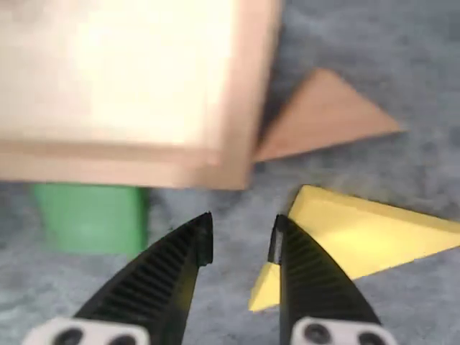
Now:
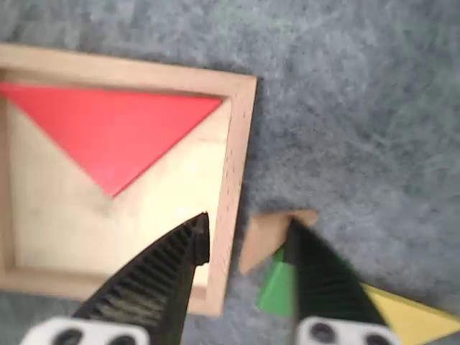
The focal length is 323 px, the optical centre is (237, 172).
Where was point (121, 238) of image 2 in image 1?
[116, 137]
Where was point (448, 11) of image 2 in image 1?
out of view
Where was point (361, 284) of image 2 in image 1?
on the gripper
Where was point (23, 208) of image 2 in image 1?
out of view
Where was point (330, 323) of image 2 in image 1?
on the gripper
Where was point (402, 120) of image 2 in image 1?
out of view
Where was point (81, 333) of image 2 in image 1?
on the gripper
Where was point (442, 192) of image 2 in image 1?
out of view
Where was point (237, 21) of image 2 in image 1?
out of view
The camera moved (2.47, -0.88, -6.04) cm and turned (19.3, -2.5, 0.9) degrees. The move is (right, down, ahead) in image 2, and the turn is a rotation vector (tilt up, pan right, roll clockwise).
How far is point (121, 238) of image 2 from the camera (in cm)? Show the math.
Same point in image 1: (116, 137)
Lens distortion: small
Corrected for the turn = (116, 137) rotated by (-19.3, 2.5, -0.9) degrees = (130, 249)
Disparity in y = 249 - 238 = 11 px
Pixels from centre = 249 - 172 = 77 px
Depth = (focal length × move down - pixels from centre × move ahead) / disparity = (323 × (-0.88) - 77 × (-6.04)) / 11 = (-284.24 - (-465.08)) / 11 = 180.84 / 11 = 16.4 cm
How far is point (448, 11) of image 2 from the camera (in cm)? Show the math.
Same point in image 1: out of view, so can't triangulate
Estimated depth ≈ 13.4 cm
